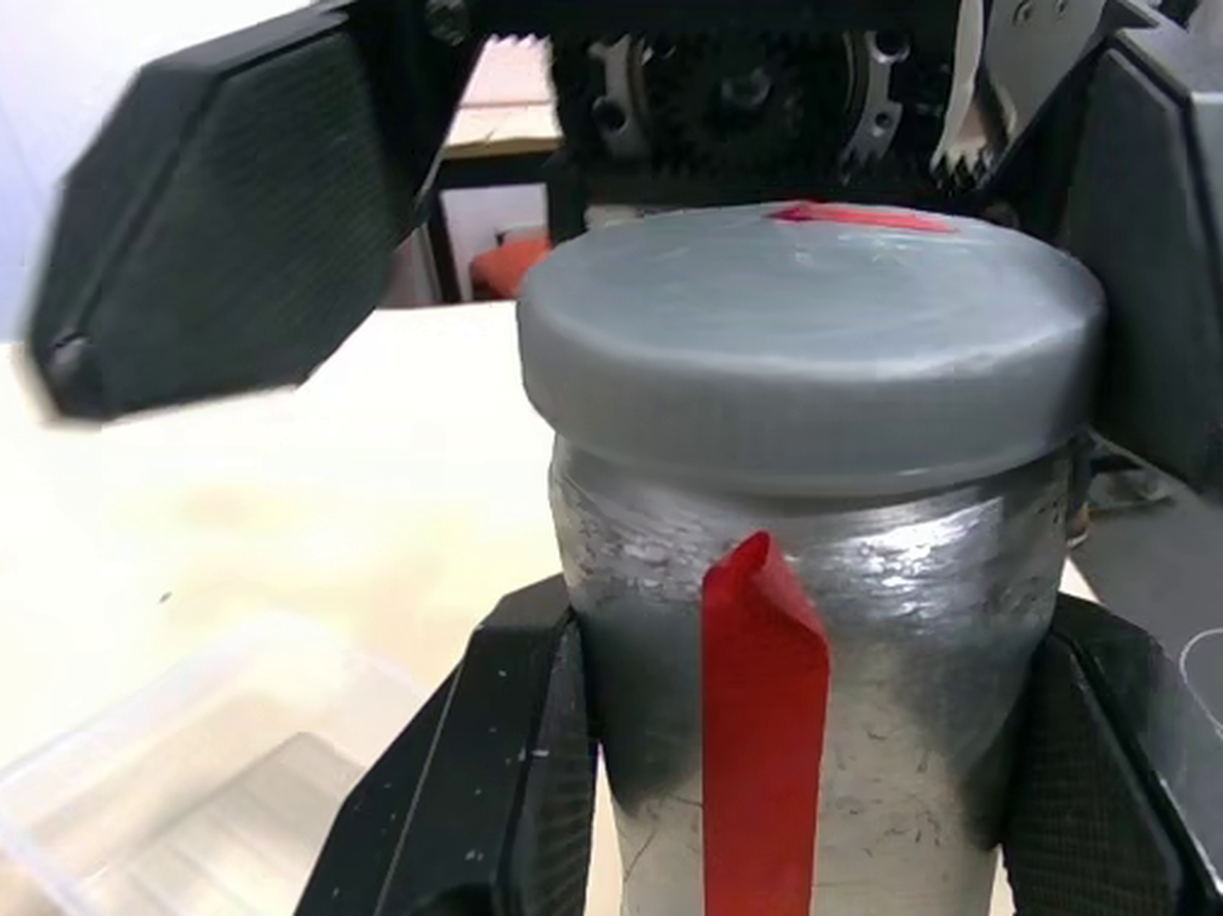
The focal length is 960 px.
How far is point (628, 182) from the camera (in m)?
0.134
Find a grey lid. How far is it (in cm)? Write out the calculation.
Location: (735, 345)
Endpoints: (519, 326), (1091, 375)
Span in pixels = √((1091 − 519)² + (375 − 326)²) = 574 px
True span ≈ 4.2 cm
Distance = focal length × true span / span in pixels = 960 × 4.2 / 574 = 7.0 cm
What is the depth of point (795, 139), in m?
0.131
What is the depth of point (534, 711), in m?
0.070
